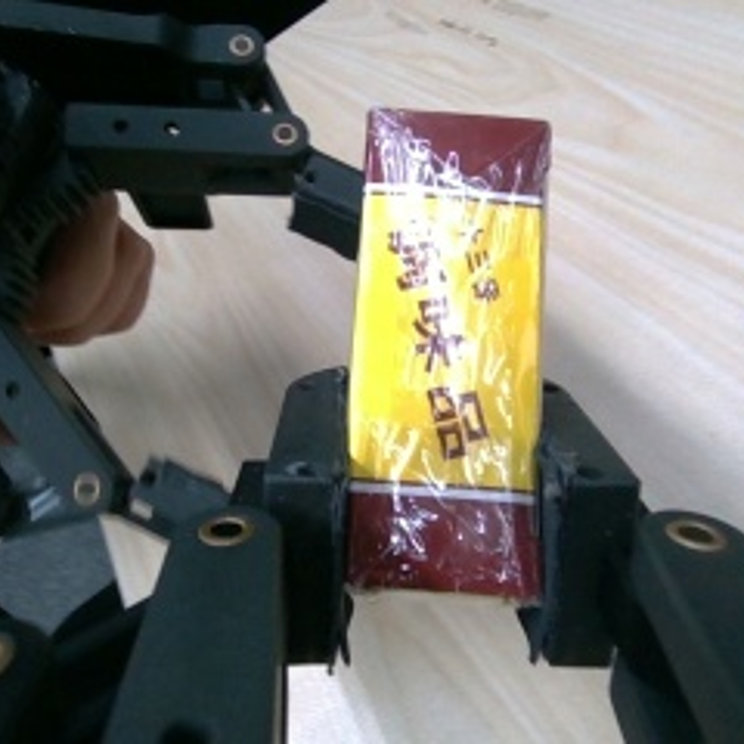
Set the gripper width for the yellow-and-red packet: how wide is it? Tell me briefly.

From the image, the width of the yellow-and-red packet is estimated at 0.9 in.

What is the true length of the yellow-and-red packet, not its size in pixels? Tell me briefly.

End to end, the yellow-and-red packet spans about 2.5 in.

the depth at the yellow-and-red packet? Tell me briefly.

From where the picture was taken, the yellow-and-red packet is about 3.6 in away.

